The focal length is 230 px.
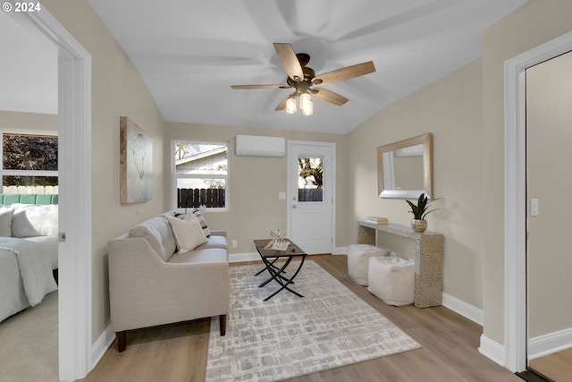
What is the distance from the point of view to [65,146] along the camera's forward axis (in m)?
1.44

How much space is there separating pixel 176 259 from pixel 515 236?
8.78 feet

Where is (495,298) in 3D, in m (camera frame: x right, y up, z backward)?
(1.50, -0.77, -1.67)

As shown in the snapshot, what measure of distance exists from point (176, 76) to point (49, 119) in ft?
8.05

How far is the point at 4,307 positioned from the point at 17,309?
0.56ft

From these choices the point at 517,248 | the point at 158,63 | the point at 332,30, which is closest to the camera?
the point at 517,248

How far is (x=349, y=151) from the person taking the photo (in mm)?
4367

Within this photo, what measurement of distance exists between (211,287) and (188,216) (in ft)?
4.26

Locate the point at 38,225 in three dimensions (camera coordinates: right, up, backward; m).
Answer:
(-3.03, -0.43, -2.86)

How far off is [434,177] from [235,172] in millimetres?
2861

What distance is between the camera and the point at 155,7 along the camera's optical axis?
165 centimetres

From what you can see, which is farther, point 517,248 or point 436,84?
point 436,84

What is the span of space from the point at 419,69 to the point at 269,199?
9.05 ft

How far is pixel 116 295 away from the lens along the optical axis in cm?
169

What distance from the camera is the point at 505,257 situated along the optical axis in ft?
5.17

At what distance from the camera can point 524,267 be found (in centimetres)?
153

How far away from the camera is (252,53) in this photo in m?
2.17

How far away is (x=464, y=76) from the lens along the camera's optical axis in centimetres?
229

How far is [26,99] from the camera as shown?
306 cm

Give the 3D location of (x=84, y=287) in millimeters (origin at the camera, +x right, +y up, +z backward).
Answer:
(-1287, -616, -1488)

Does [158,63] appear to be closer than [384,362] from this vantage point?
No

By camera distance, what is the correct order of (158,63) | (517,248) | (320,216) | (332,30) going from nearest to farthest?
1. (517,248)
2. (332,30)
3. (158,63)
4. (320,216)

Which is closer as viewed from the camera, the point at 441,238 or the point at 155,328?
the point at 155,328
